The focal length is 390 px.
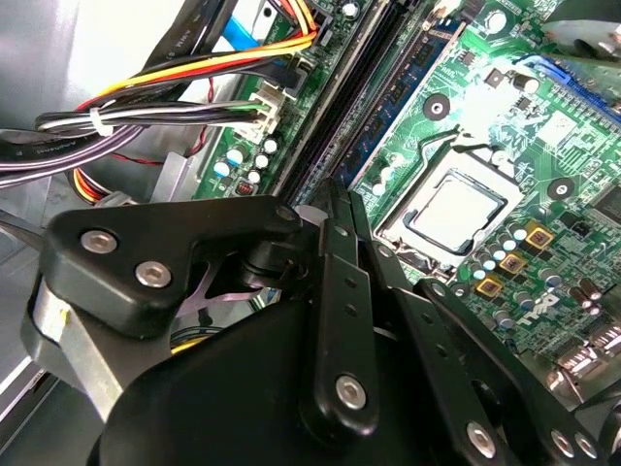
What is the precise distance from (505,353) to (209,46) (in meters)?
0.129

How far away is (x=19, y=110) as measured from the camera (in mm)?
209

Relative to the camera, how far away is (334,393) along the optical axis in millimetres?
63

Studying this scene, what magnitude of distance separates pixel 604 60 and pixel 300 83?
0.334 feet

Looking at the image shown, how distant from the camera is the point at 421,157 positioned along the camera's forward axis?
0.184 m

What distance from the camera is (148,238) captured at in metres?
0.082

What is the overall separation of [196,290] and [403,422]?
5.7 centimetres

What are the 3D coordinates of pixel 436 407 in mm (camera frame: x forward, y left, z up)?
(71, -24, -33)

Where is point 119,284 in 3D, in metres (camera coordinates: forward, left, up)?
(0.068, 0.034, -0.010)

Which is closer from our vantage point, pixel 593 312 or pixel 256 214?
pixel 256 214

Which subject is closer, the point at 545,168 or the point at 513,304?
the point at 545,168

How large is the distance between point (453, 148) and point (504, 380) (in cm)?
11.3

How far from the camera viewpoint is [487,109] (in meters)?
0.171

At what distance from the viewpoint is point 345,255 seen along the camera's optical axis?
0.111 meters

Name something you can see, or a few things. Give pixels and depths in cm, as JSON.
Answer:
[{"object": "silver processor socket", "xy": [456, 208], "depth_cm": 19.0}]

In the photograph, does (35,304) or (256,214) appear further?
(256,214)

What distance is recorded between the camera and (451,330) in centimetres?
11.2

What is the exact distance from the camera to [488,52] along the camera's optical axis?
16.0 centimetres
